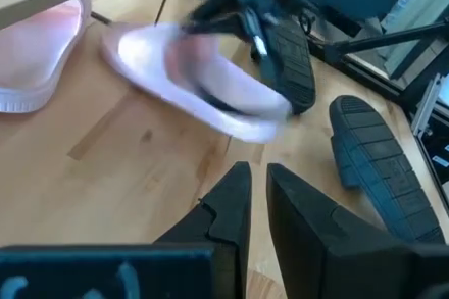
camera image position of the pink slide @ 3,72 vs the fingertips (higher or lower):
Higher
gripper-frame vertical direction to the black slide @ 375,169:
Down
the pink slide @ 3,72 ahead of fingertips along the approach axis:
21.2 centimeters
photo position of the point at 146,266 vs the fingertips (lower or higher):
Lower
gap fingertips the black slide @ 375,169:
31.5 centimeters
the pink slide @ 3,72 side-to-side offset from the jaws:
Left 22.7 centimeters
